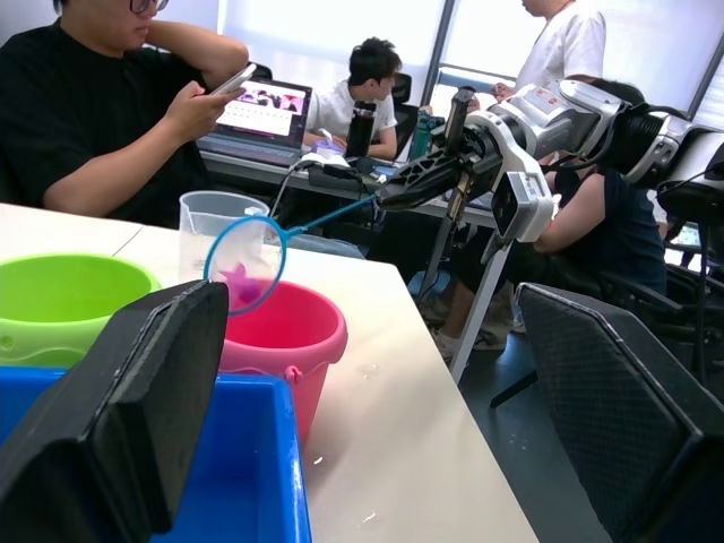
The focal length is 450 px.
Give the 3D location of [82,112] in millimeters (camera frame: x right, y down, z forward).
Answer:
(-530, -304, 843)

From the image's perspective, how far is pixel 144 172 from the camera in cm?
82.8

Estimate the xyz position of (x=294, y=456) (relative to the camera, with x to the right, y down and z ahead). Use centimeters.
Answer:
(-3.0, 8.7, 20.8)

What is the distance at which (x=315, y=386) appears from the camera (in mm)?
307

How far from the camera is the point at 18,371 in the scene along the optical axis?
233 mm

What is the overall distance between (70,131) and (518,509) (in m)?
0.925

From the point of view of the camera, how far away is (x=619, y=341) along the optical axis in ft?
0.218

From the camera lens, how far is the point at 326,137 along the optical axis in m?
1.397

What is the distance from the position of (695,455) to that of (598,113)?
395 millimetres

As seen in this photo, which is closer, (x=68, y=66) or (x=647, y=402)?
(x=647, y=402)

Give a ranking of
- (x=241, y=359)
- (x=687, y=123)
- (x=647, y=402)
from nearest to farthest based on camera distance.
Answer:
1. (x=647, y=402)
2. (x=241, y=359)
3. (x=687, y=123)

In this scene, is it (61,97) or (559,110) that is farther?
(61,97)

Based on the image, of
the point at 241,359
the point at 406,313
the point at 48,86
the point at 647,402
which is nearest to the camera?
the point at 647,402

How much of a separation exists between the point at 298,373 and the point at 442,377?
235mm

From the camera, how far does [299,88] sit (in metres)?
1.318

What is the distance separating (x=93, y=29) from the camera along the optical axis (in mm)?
829

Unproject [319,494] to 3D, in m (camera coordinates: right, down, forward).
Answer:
(-0.027, 0.149, 0.296)

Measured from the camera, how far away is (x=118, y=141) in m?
0.885

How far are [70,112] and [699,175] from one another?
967 millimetres

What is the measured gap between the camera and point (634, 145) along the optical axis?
1.225ft

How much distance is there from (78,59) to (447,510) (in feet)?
3.219

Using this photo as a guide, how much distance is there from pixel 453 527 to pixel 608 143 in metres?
0.332

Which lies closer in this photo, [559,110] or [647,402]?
[647,402]
